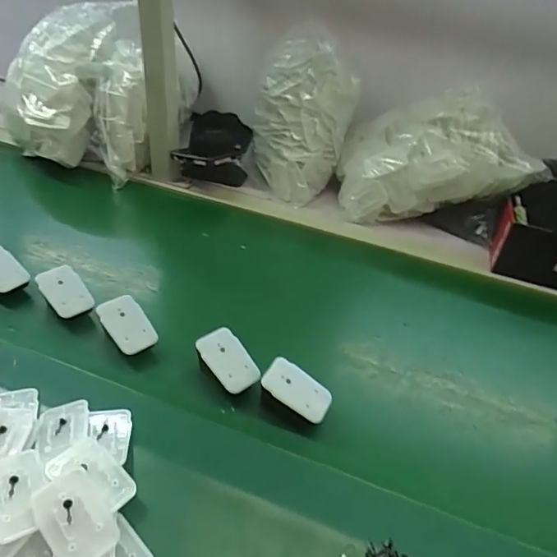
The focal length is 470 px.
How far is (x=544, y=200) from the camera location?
0.632 meters

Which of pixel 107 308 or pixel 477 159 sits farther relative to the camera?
pixel 477 159

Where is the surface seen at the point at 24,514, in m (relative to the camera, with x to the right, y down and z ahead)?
(-0.191, 0.177, 0.349)

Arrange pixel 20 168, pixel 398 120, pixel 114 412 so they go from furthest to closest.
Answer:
pixel 20 168 > pixel 398 120 > pixel 114 412

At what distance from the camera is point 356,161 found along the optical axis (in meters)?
0.744

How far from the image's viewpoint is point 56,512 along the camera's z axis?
1.145 feet

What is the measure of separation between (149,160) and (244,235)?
0.229 meters

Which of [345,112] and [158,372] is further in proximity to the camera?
[345,112]

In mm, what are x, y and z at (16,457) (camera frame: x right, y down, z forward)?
(-215, 147, 383)

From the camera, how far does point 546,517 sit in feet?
2.007

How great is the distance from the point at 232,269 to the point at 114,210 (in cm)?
23.5

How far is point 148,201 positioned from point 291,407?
482 millimetres

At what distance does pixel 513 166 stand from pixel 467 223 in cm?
10.2

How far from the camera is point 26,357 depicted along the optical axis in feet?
1.620

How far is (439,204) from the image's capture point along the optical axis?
71.6 centimetres

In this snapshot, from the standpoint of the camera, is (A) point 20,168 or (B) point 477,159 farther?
(A) point 20,168

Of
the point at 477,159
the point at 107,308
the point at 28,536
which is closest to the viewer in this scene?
the point at 28,536

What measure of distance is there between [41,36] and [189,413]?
64.8 centimetres

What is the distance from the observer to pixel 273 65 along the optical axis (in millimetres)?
707

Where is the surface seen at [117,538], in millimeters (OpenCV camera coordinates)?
(-122, 198, 354)

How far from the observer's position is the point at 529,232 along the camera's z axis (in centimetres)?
61.5

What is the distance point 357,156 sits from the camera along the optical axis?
0.745 meters

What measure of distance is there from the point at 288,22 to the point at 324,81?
18.6 centimetres
